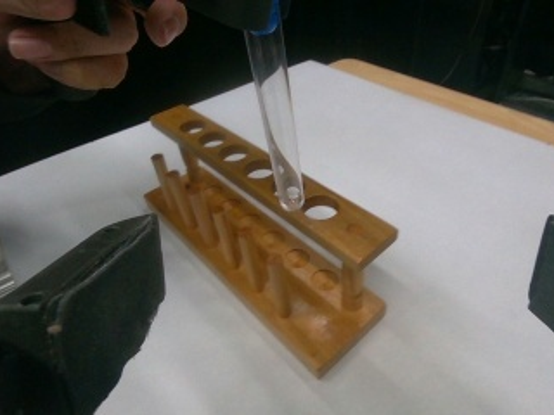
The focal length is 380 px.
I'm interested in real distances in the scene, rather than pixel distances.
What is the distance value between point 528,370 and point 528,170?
231 mm

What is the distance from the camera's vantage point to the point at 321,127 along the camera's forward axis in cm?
47.5

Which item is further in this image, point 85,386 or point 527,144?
point 527,144

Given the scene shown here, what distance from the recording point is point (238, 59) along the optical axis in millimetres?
1282

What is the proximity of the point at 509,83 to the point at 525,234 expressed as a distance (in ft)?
5.236

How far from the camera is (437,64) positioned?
146.6 cm

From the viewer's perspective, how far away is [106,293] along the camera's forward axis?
6.8 cm

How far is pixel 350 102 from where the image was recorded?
52.1 centimetres

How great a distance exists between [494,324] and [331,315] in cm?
11.4

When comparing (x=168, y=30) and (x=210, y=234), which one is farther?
(x=210, y=234)

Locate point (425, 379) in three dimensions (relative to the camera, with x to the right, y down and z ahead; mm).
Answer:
(92, 108, 227)

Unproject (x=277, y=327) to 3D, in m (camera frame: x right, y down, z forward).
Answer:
(0.001, 0.080, 0.250)

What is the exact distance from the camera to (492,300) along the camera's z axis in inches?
10.35

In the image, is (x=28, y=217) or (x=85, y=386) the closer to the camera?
(x=85, y=386)

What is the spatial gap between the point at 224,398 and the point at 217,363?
0.024 m

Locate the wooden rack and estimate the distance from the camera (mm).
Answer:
[270, 234], 317 mm

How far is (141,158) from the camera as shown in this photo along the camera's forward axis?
45.5 cm

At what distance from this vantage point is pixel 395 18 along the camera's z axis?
1435mm
